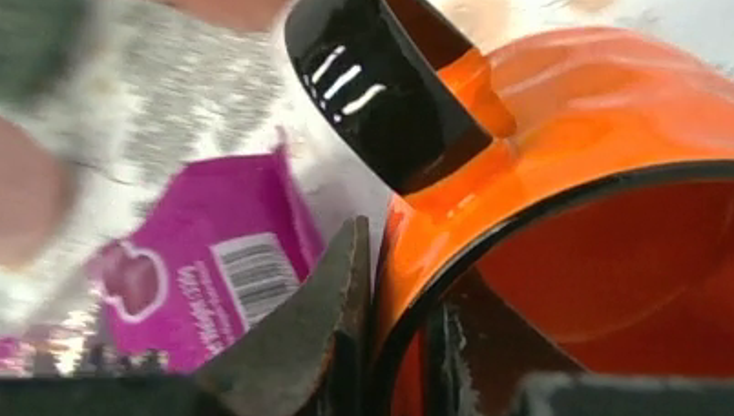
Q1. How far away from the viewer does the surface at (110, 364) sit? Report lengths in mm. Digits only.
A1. 271

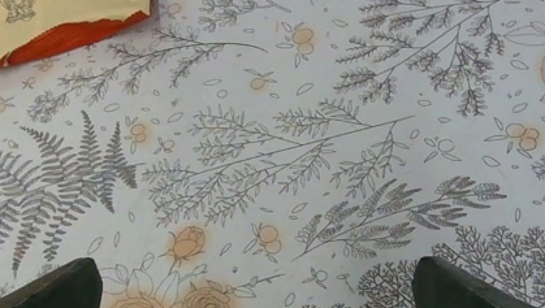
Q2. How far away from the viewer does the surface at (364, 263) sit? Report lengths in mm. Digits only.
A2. 284

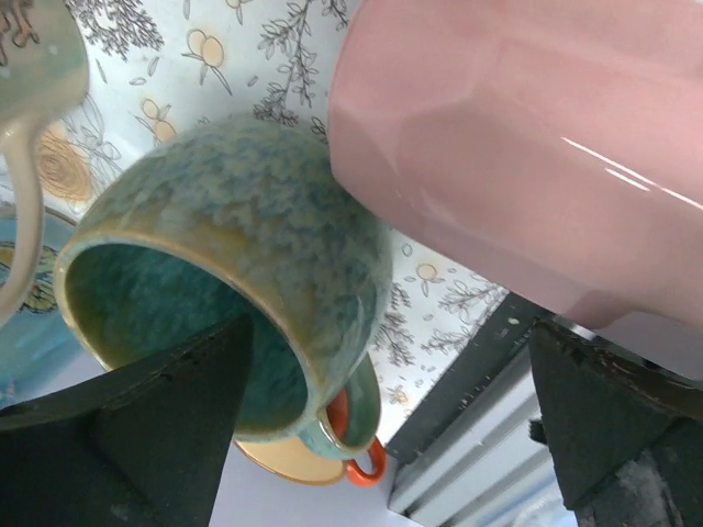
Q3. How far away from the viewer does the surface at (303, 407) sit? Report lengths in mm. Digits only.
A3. 155

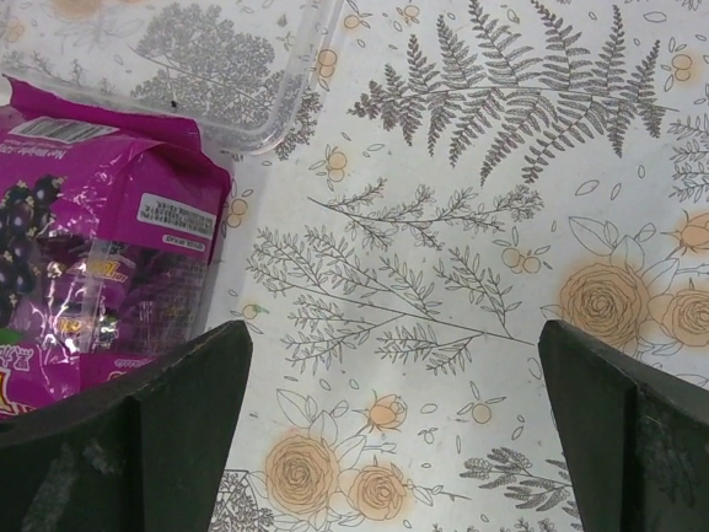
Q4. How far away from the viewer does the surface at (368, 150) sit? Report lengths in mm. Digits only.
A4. 284

